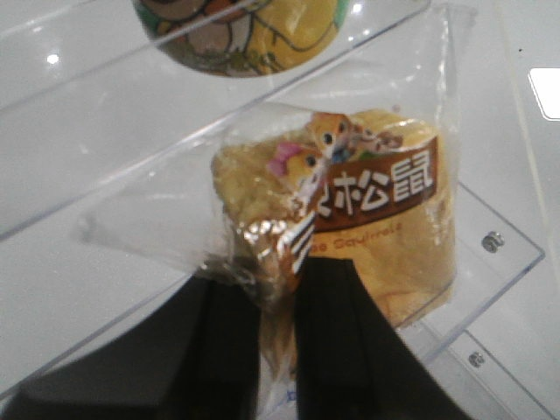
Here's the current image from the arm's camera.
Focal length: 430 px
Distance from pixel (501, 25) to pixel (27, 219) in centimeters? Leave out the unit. 47.0
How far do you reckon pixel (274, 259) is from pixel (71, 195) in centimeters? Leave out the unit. 28.3
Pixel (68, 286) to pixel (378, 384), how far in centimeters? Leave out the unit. 27.2
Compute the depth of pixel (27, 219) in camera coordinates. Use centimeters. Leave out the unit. 32.0
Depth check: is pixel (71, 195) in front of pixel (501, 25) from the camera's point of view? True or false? true
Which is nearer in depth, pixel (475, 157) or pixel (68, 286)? pixel (68, 286)
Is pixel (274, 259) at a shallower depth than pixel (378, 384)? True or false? false
